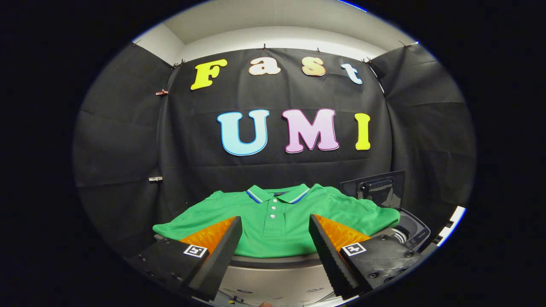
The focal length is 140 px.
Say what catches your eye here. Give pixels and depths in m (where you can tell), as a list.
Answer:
- green polo shirt [277, 217]: 0.233 m
- pale table [273, 261]: 0.124 m
- small washing machine [411, 232]

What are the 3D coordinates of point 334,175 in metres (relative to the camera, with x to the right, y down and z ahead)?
(0.396, 0.124, 0.876)

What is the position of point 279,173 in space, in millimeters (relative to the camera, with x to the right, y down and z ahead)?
(24, 99, 863)

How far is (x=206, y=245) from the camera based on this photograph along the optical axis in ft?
0.26

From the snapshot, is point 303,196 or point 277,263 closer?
point 277,263

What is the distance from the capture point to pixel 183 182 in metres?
0.83

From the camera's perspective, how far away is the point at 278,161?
0.86m

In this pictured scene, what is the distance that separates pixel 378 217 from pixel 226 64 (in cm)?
125.4

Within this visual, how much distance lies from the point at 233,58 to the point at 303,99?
696mm

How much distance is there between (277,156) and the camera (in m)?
0.86

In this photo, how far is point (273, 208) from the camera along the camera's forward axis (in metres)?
0.27

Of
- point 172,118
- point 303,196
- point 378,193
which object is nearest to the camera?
point 303,196

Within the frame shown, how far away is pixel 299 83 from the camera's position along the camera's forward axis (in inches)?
32.53

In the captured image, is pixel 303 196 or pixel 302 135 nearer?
pixel 303 196

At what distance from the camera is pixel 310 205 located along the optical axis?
0.25 m

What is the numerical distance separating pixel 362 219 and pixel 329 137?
0.78 metres

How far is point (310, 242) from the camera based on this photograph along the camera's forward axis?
153mm

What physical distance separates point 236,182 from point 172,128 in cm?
66.2
